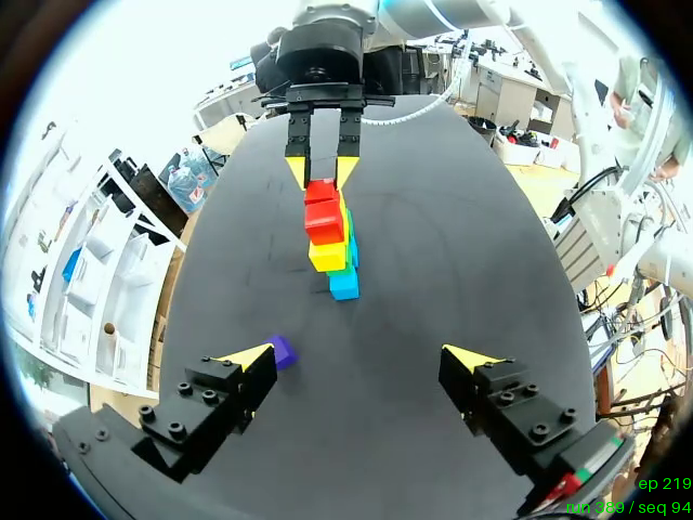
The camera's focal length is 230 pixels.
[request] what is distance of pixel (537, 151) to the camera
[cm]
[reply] 131.5 centimetres.
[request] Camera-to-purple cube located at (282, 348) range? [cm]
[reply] Roughly 23.3 centimetres.
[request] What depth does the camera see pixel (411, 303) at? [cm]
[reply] The depth is 27.1 centimetres.
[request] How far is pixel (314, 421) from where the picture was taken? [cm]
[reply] Somewhere near 21.3 centimetres.
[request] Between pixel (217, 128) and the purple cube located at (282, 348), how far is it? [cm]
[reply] 165.4 centimetres or so.
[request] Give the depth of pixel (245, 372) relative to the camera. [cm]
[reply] That's 7.3 centimetres.
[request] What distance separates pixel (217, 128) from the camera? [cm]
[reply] That's 116.1 centimetres.
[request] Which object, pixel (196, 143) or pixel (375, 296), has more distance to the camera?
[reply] I'd go with pixel (196, 143).
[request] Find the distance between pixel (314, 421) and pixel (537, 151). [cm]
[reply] Best guess: 226.5 centimetres.
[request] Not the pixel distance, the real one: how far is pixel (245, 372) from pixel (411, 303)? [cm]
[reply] My estimate is 22.6 centimetres.
